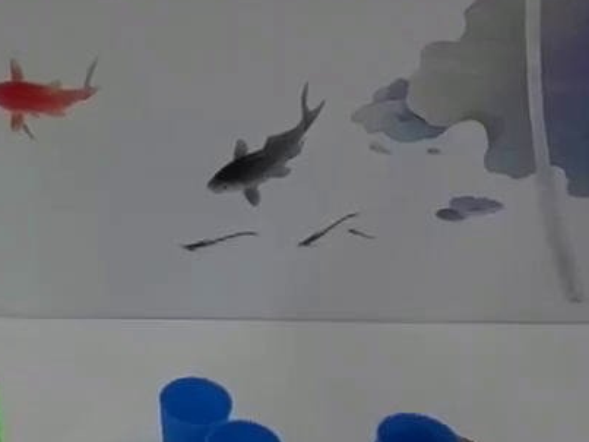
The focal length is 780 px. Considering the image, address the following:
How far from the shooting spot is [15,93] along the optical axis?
0.729 meters

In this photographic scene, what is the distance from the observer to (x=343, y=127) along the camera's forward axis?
818 millimetres

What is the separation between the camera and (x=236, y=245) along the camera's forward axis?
85.6 cm

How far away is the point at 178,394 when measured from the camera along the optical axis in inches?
25.27
